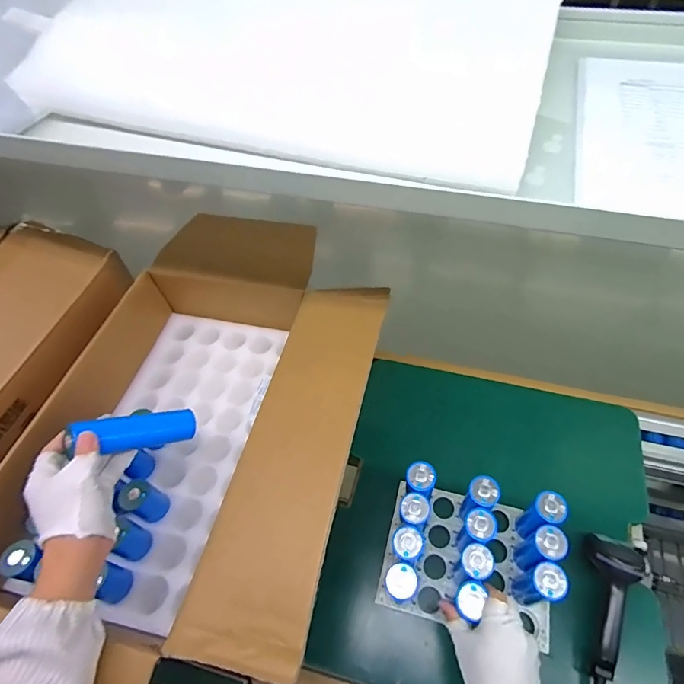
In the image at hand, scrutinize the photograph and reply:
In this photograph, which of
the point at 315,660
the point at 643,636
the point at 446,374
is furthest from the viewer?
the point at 446,374

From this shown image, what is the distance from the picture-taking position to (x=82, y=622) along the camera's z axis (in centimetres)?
42.6

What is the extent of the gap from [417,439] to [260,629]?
0.466m

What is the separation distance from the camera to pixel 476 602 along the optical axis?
0.494 m

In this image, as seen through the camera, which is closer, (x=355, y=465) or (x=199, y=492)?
(x=199, y=492)

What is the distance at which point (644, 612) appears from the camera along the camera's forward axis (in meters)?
0.576

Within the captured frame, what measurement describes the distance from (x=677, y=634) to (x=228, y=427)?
3.815 ft

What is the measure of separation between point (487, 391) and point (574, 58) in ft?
1.908

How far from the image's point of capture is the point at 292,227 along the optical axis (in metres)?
0.788

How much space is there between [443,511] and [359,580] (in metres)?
0.186

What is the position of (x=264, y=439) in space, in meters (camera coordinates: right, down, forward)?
(-0.092, 0.120, 0.546)

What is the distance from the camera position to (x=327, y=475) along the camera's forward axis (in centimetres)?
48.2

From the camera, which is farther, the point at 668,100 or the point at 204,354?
the point at 204,354

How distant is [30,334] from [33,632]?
0.485m

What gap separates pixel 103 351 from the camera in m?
0.679

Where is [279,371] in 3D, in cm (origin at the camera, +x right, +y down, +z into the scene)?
(-8.3, 4.0, 60.3)

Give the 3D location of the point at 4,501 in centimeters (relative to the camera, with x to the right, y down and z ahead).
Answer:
(-41.7, 19.9, 58.4)

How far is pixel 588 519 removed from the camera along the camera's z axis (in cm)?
68.5

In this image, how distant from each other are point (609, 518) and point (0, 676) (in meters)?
0.774

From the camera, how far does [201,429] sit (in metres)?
0.710

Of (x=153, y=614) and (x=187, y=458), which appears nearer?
(x=153, y=614)

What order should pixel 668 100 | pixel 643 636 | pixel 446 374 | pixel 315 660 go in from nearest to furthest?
pixel 668 100 < pixel 643 636 < pixel 315 660 < pixel 446 374

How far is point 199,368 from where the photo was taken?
77.7 centimetres
